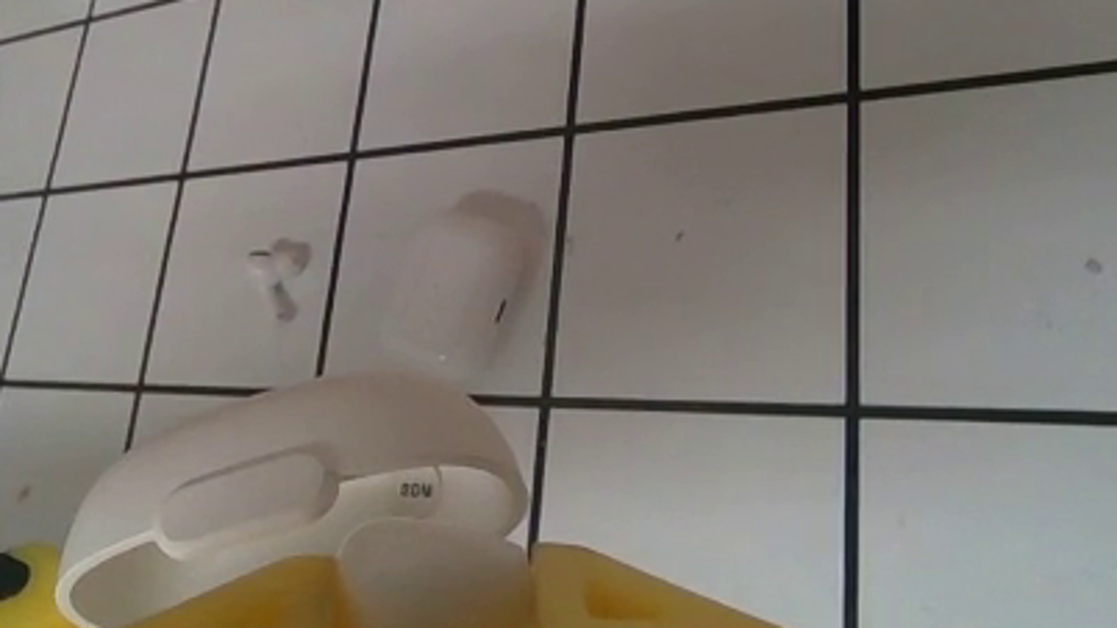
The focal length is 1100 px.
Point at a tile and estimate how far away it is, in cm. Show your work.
Location: (1057, 237)
Opposite edges: (1065, 81), (1065, 407)
Size in pixels = 407 - 81 = 326 px
True size ≈ 9.4 cm
Distance = focal length * true size / size in pixels = 1100 * 9.4 / 326 = 31.7 cm
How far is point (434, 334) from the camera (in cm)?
40.0
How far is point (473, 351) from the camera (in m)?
0.392
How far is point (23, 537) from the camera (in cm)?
49.4
